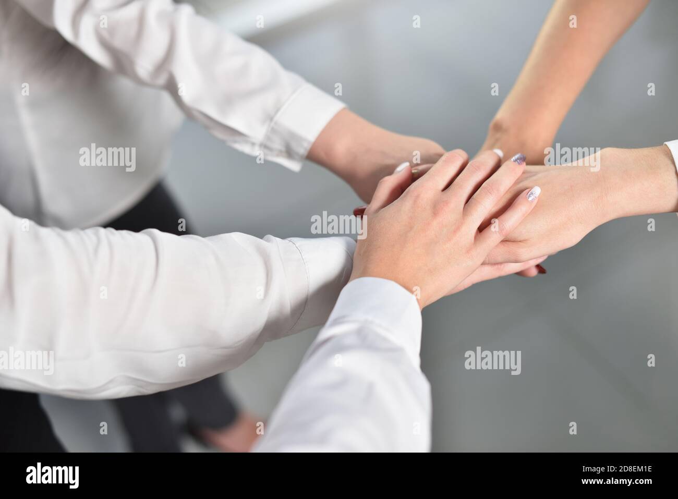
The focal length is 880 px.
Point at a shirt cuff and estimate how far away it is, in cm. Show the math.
Position in the image: (380, 313)
Opposite edges: (339, 297), (421, 327)
Size in pixels = sqrt((421 - 339)**2 + (327 - 297)**2) = 87 px
Real size ~ 8.5 cm
Depth = focal length * real size / size in pixels = 880 * 8.5 / 87 = 86.0 cm
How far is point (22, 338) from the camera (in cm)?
84.0
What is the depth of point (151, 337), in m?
0.875
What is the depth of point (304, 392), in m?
0.790
